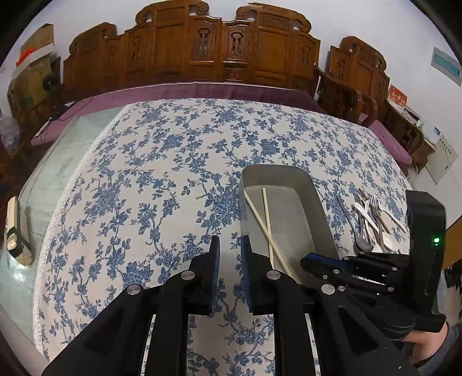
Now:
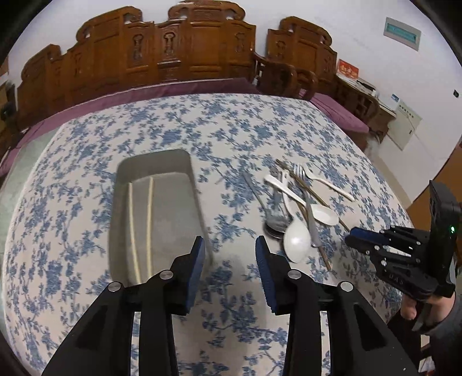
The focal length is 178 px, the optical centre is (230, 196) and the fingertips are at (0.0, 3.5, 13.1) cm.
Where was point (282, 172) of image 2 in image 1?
[363, 201]
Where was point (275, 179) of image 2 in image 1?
[360, 207]
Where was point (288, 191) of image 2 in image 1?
[368, 219]
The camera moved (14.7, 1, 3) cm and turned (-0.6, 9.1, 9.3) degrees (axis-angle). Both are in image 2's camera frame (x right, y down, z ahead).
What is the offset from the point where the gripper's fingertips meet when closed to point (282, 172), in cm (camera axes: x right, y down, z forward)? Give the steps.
Match in image 1: (363, 201)
Lens distortion: too large to triangulate
Estimated depth ~ 34.2 cm
Right of the camera ~ 10.3 cm
Down from the camera ~ -4.8 cm
Offset = (right, down, depth) - fingertips = (10.3, -4.8, 34.2) - (0.0, 3.5, 13.1) = (10.3, -8.3, 21.1) cm
Between the fingers? no
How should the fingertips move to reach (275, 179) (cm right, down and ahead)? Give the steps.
Match in image 1: (360, 207)
Lens distortion: too large to triangulate
Estimated depth ~ 31.2 cm
Right of the camera ~ 8.1 cm
Down from the camera ~ -3.1 cm
Offset = (right, down, depth) - fingertips = (8.1, -3.1, 31.2) - (0.0, 3.5, 13.1) = (8.1, -6.6, 18.1) cm
Between the fingers? no
